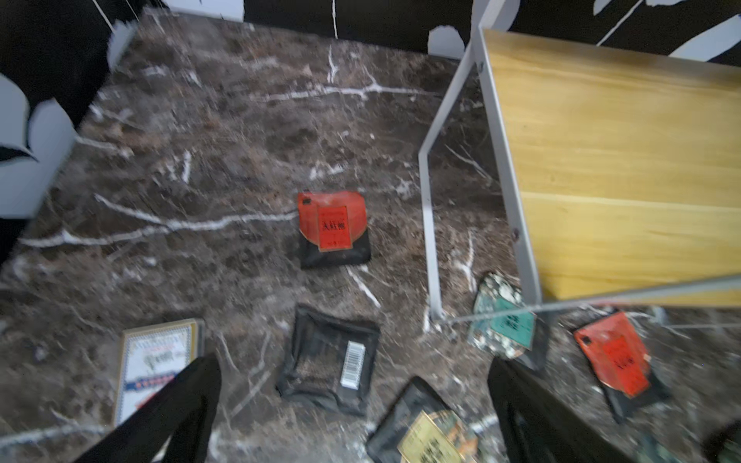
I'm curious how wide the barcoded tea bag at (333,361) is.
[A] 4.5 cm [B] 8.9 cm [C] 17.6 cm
[B] 8.9 cm
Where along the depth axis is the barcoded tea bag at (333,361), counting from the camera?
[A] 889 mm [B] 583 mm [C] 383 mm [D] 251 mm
[D] 251 mm
